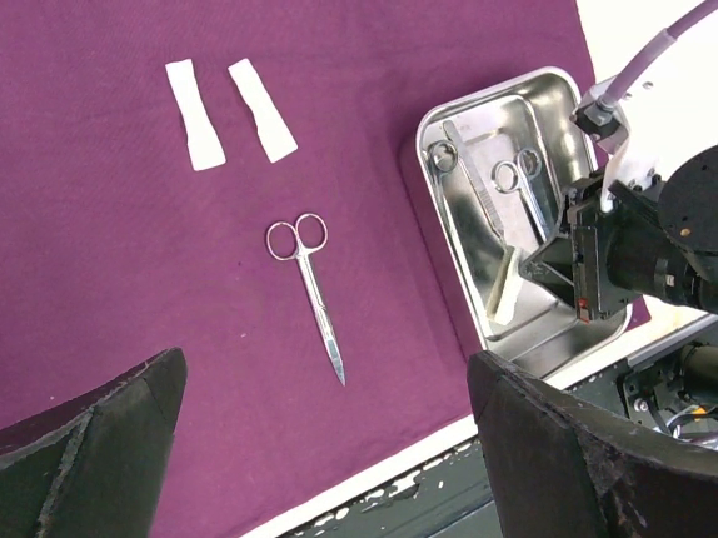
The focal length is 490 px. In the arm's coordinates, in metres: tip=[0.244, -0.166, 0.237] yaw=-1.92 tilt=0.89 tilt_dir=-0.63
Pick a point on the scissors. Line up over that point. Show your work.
Scissors: at (302, 250)
Where the gripper would land: (235, 319)
Offset right in the picture: about 0.050 m
Offset up in the picture: about 0.051 m
Picture right, in the arm's axes = (cos(yaw), sin(yaw)) = (cos(-1.92), sin(-1.92)) = (-0.342, -0.940)
Picture up, in the arm's axes = (-sin(yaw), cos(yaw)) = (0.940, -0.342)
Move = offset right * picture right + offset up * picture up = 0.050 * (-0.342, -0.940) + 0.051 * (0.940, -0.342) = (0.031, -0.064) m
Target = tip + move = (0.244, -0.166) + (0.031, -0.064) = (0.275, -0.230) m
Length of the move = sqrt(0.031^2 + (-0.064)^2) = 0.071 m
Lined up to begin with (within 0.02 m)? 0.071 >= 0.02, so no
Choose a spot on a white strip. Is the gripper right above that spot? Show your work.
White strip: at (205, 147)
Where the gripper would land: (235, 319)
Offset right in the picture: about -0.021 m
Offset up in the picture: about 0.123 m
Picture right, in the arm's axes = (cos(yaw), sin(yaw)) = (cos(-1.92), sin(-1.92)) = (-0.342, -0.940)
Picture up, in the arm's axes = (-sin(yaw), cos(yaw)) = (0.940, -0.342)
Move = offset right * picture right + offset up * picture up = -0.021 * (-0.342, -0.940) + 0.123 * (0.940, -0.342) = (0.123, -0.022) m
Target = tip + move = (0.244, -0.166) + (0.123, -0.022) = (0.367, -0.188) m
Length of the move = sqrt(0.123^2 + (-0.022)^2) = 0.125 m
Lined up (within 0.02 m)? 0.125 >= 0.02, so no
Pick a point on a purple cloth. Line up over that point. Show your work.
Purple cloth: at (76, 250)
Where the gripper would land: (235, 319)
Offset right in the picture: about -0.106 m
Offset up in the picture: about 0.049 m
Picture right, in the arm's axes = (cos(yaw), sin(yaw)) = (cos(-1.92), sin(-1.92)) = (-0.342, -0.940)
Picture up, in the arm's axes = (-sin(yaw), cos(yaw)) = (0.940, -0.342)
Move = offset right * picture right + offset up * picture up = -0.106 * (-0.342, -0.940) + 0.049 * (0.940, -0.342) = (0.082, 0.083) m
Target = tip + move = (0.244, -0.166) + (0.082, 0.083) = (0.326, -0.083) m
Length of the move = sqrt(0.082^2 + 0.083^2) = 0.117 m
Lined up to begin with (within 0.02 m)? 0.117 >= 0.02, so no
